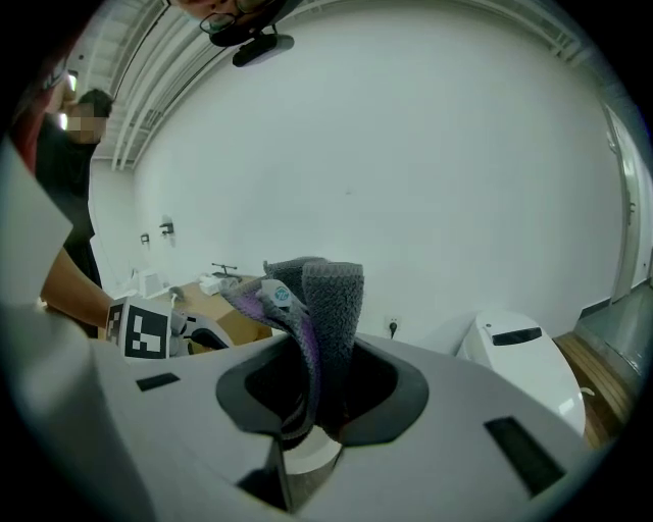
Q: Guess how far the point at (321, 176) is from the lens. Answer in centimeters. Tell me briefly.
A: Measured from the camera, the point at (321, 176) is 62.7 cm away.
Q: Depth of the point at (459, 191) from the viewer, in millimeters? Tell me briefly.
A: From the lens, the point at (459, 191) is about 474 mm away.
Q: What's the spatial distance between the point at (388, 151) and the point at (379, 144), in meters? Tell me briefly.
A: A string stretched from the point at (388, 151) to the point at (379, 144) would measure 0.050 m.
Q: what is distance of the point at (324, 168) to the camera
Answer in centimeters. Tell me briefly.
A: The z-distance from the camera to the point at (324, 168) is 61.7 cm.
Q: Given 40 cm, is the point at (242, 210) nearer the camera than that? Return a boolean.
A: False
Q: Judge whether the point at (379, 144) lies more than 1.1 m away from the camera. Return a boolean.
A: False
